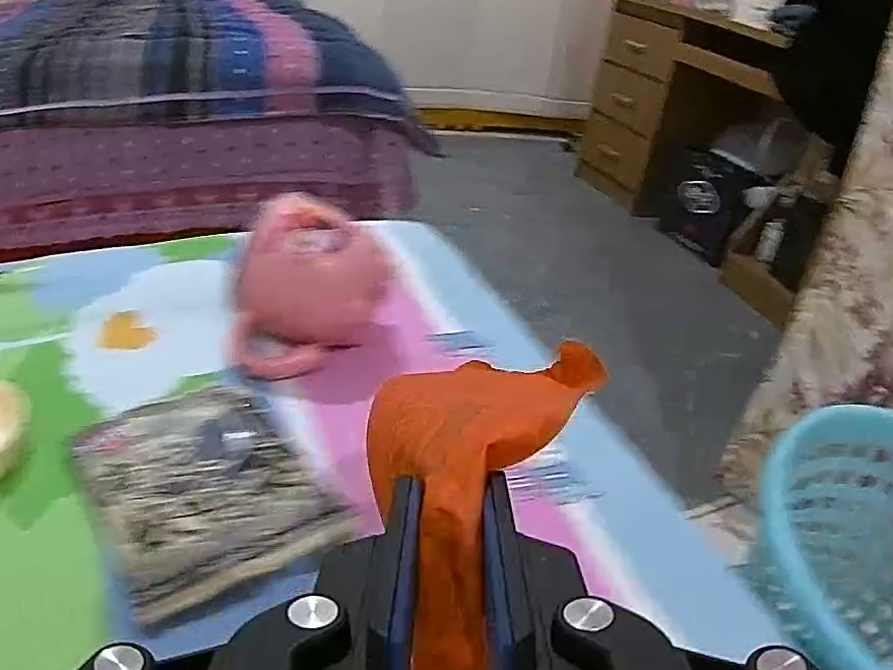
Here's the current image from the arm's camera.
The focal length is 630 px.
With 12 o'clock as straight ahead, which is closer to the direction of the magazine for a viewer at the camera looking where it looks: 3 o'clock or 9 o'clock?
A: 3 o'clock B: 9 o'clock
B

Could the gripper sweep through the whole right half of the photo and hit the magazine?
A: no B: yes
A

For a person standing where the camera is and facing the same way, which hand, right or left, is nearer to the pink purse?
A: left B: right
A

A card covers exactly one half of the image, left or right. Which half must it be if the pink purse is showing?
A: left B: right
B

